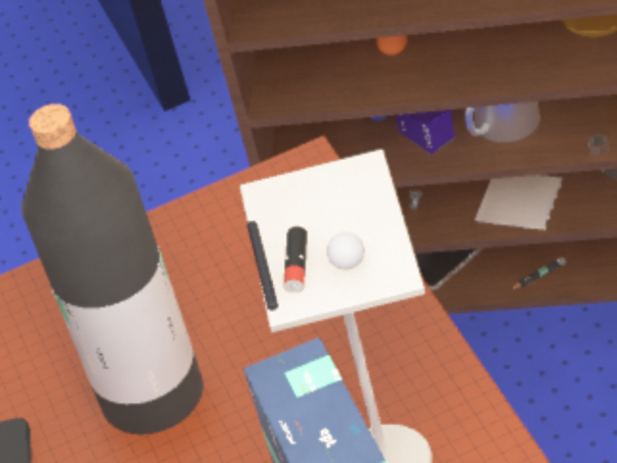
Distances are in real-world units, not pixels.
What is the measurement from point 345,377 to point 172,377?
0.143m

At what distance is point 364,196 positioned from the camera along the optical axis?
4.418 ft

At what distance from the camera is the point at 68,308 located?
4.868 feet

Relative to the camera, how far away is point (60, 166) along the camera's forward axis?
139.9cm

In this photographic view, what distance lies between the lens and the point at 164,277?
1.503 meters

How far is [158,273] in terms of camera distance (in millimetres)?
1490

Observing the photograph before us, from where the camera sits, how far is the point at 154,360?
1.523m

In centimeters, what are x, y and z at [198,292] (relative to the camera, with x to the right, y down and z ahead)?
(-9.5, 5.3, 167.9)

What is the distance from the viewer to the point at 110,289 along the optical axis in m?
1.457

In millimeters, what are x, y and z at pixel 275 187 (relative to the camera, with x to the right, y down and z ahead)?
(-23, -31, 1370)

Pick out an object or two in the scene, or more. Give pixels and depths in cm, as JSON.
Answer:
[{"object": "battery", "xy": [295, 260], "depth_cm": 129.6}, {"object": "ball", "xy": [345, 250], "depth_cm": 128.2}]

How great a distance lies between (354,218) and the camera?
4.376 ft
